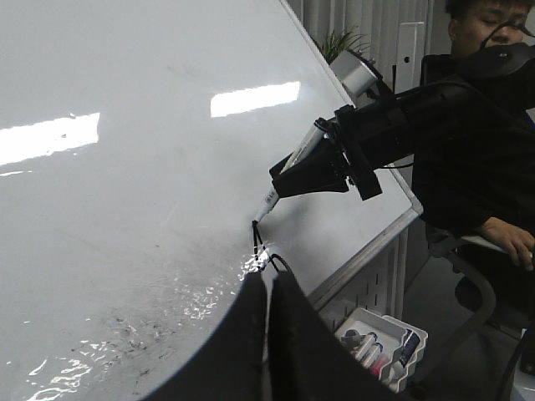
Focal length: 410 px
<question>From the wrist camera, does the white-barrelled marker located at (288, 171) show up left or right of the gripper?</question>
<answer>Right, I think.</answer>
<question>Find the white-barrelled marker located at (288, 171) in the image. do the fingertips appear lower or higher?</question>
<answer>The fingertips are lower in the image.</answer>
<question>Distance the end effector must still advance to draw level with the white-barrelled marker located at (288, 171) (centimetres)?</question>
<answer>29.0 centimetres more.</answer>
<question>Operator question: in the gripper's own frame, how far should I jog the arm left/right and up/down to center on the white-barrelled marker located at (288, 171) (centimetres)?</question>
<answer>Go 2.5 centimetres to the right and 6.1 centimetres down.</answer>
